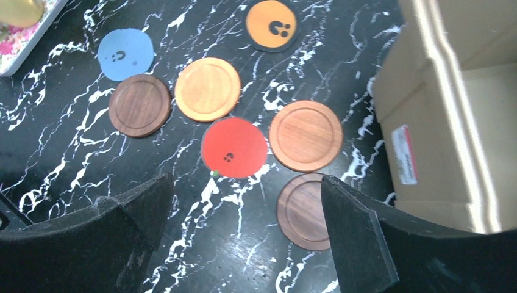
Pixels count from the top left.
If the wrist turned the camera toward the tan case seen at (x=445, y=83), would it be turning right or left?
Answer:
right
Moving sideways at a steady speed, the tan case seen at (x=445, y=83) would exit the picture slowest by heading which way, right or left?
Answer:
left
